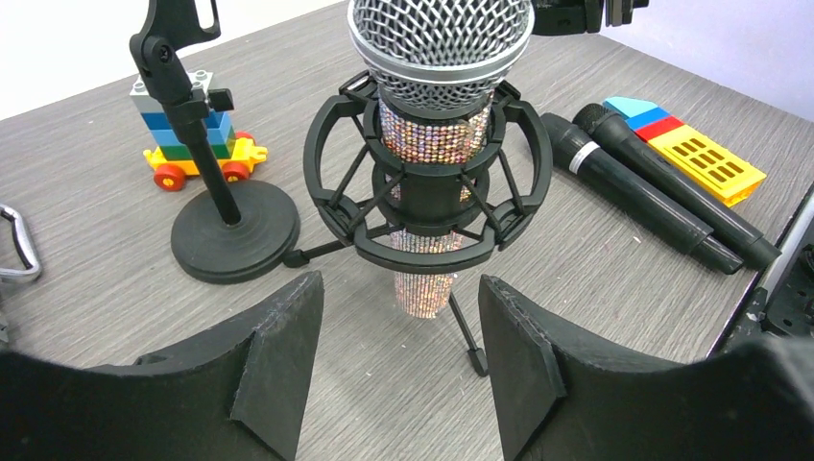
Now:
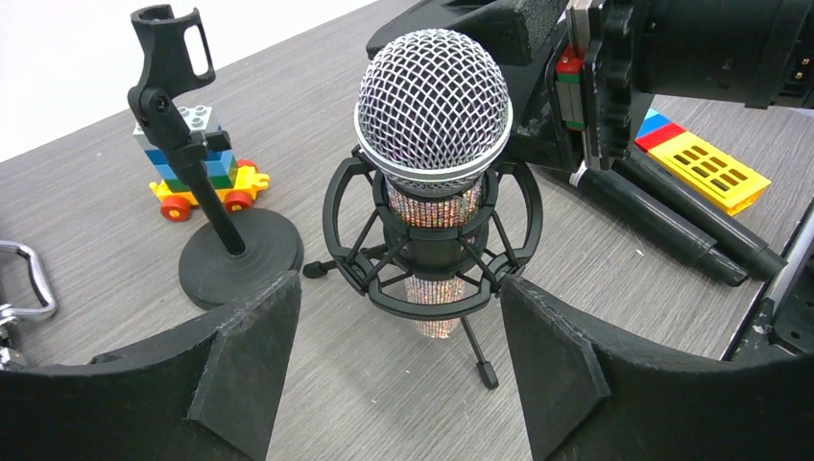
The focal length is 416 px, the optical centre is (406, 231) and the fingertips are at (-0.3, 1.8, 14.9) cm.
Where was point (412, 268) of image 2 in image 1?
[403, 220]
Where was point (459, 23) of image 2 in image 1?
out of view
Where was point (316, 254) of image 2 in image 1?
[310, 230]
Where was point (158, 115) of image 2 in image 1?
[161, 65]
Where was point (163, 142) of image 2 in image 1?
[164, 95]
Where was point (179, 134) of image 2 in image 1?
[182, 88]
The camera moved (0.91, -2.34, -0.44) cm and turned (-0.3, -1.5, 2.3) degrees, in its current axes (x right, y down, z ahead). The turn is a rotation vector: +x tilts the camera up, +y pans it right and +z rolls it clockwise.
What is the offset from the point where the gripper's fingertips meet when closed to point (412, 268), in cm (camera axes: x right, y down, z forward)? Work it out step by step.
Match in image 1: (403, 220)
Lens distortion: small
Corrected for the turn = (403, 220) rotated by (0.3, 1.5, -2.3) degrees = (413, 218)
Disparity in y = 218 - 268 = -50 px
Pixels from centre = 218 - 231 = -13 px
Depth = (focal length × move down - pixels from centre × move ahead) / disparity = (416 × (-2.34) - (-13) × (-0.44)) / (-50) = (-973.44 - 5.72) / (-50) = -979.16 / (-50) = 19.6 cm
Right of the camera = (x - centre x) × depth / focal length = (412 - 406) × 19.6 / 416 = 0.3 cm
Down from the camera = (y - centre y) × depth / focal length = (268 - 231) × 19.6 / 416 = 1.7 cm
Offset = (right, down, depth) - fingertips = (0.3, 1.7, 19.6) - (-0.3, 1.8, 14.9) = (0.6, -0.1, 4.7) cm
Would closing now pinch that exact spot? no
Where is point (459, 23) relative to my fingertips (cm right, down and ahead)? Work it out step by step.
Match in image 1: out of view, so can't triangulate
Depth by eye ≈ 13.7 cm
Right of the camera = (x - centre x) × depth / focal length = (459 - 406) × 13.7 / 416 = 1.7 cm
Down from the camera = (y - centre y) × depth / focal length = (23 - 231) × 13.7 / 416 = -6.8 cm
Offset = (right, down, depth) - fingertips = (1.7, -6.8, 13.7) - (-0.3, 1.8, 14.9) = (2.0, -8.6, -1.2) cm
Would closing now pinch that exact spot? no
